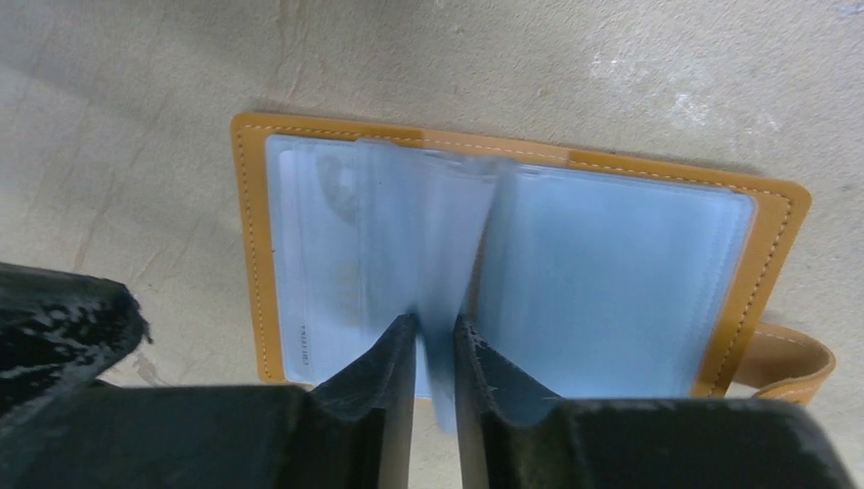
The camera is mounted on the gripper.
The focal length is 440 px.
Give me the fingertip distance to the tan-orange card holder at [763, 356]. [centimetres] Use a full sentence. From the end effector fingertips to the tan-orange card holder at [763, 356] it is 10.3 cm.
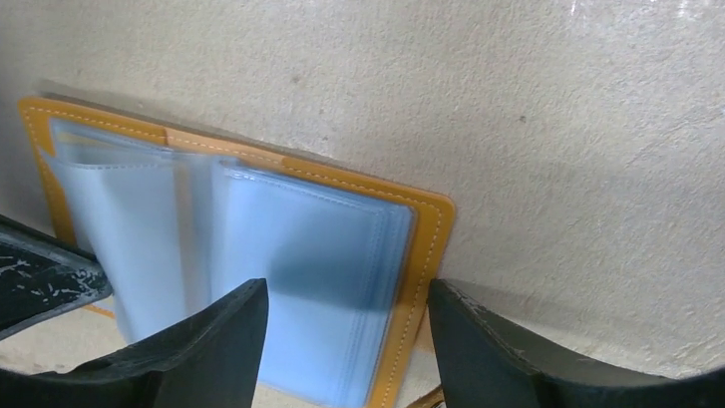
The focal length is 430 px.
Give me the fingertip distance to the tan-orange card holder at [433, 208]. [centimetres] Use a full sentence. From the end effector fingertips to the tan-orange card holder at [433, 208] it is 4.1 cm.
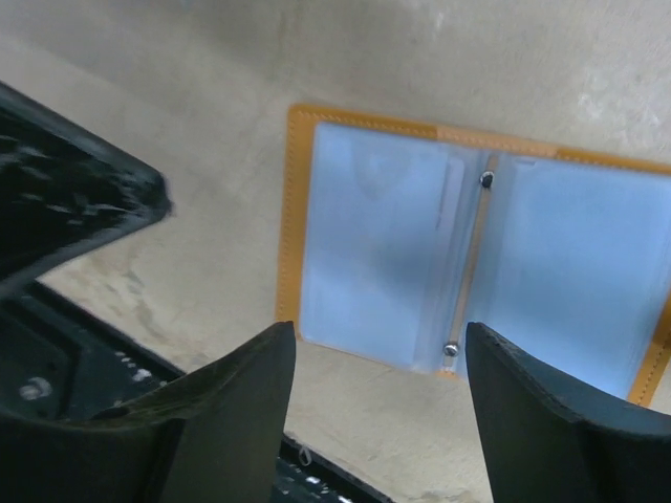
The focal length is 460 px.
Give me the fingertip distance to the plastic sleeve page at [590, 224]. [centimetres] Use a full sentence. From the end effector fingertips to the plastic sleeve page at [590, 224] it is 8.3 cm.
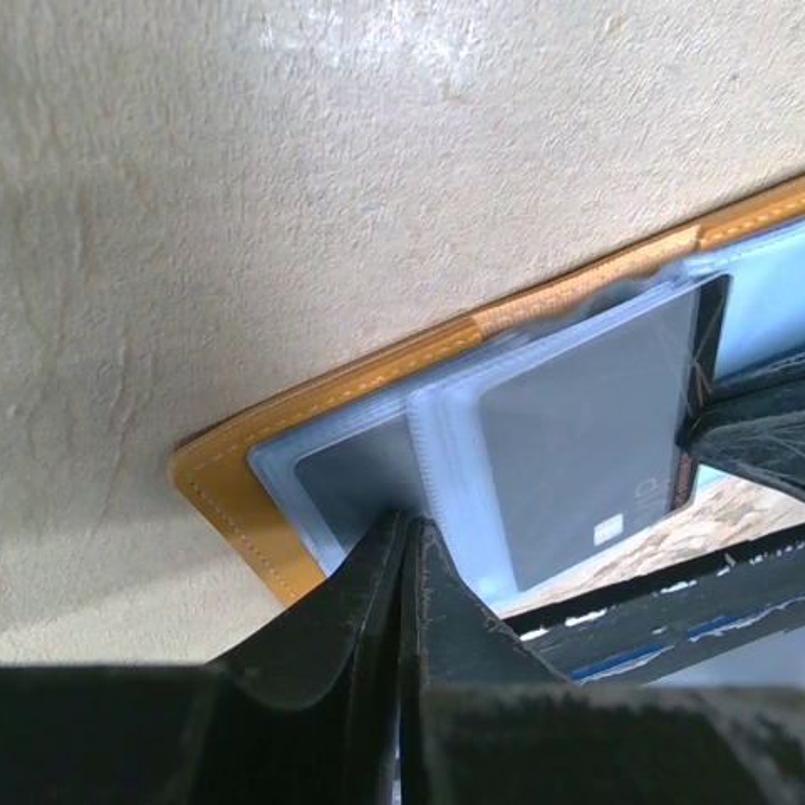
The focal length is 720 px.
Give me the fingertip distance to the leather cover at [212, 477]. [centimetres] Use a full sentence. From the end effector fingertips to the leather cover at [212, 477] it is 4.2 cm.
